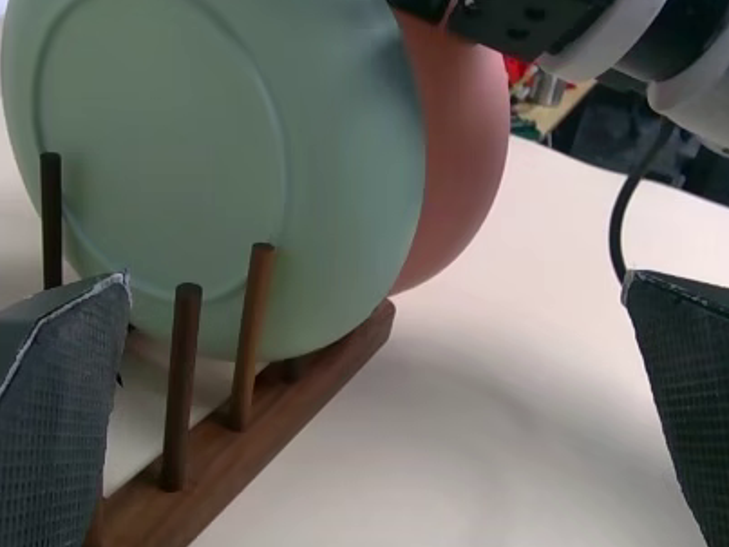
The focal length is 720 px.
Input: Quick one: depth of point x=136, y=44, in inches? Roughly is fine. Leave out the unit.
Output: 9
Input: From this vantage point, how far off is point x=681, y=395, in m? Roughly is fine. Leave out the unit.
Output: 0.09
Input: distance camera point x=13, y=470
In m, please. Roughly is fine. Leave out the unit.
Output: 0.07
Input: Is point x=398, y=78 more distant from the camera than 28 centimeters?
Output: no
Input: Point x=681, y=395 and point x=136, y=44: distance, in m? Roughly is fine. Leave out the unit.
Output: 0.20
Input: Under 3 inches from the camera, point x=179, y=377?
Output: no
